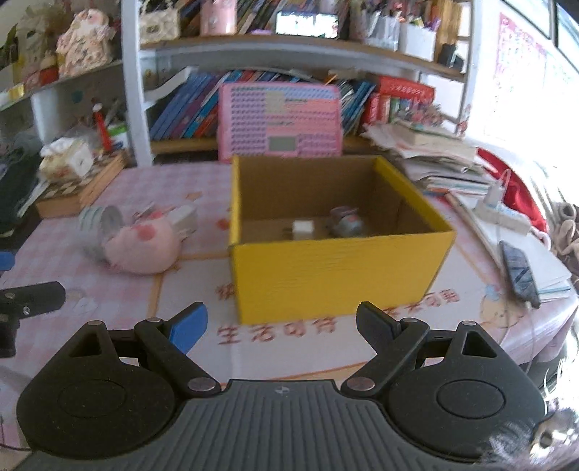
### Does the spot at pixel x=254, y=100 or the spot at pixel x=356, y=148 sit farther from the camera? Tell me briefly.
It's the spot at pixel x=356, y=148.

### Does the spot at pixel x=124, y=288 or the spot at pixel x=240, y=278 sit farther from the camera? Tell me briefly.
It's the spot at pixel x=124, y=288.

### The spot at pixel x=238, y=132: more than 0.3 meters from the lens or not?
Yep

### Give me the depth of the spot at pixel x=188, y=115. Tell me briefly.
Looks like 0.665 meters.

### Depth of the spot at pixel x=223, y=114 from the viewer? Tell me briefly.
0.617 meters or so.

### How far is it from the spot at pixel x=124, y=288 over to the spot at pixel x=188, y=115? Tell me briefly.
My estimate is 0.541 meters.

